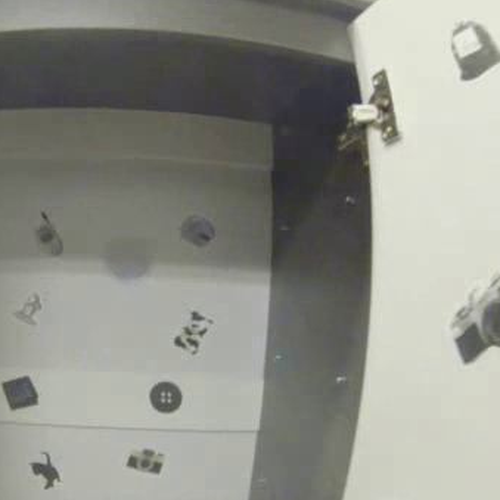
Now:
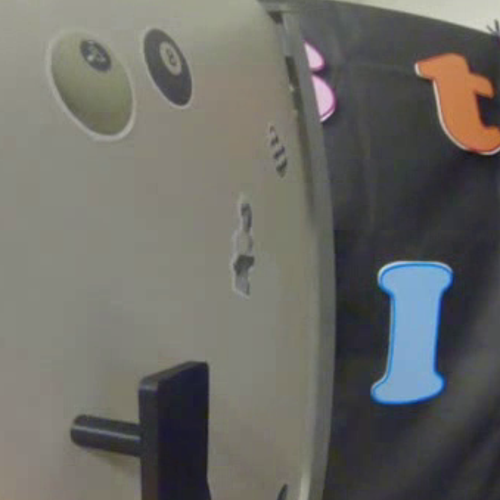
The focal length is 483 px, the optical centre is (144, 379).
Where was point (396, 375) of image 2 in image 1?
hidden
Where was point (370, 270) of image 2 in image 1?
hidden
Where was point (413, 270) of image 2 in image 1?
hidden
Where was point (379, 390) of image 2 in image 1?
hidden
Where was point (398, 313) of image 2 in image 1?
hidden
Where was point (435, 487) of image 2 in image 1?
out of view
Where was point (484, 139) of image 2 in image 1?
out of view
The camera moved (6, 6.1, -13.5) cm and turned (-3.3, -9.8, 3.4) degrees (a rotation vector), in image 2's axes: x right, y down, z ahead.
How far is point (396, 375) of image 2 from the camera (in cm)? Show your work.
Match in image 1: hidden, so can't triangulate
Estimated depth ~ 75.3 cm
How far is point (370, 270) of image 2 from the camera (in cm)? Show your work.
Match in image 1: hidden, so can't triangulate
Estimated depth ~ 71.5 cm
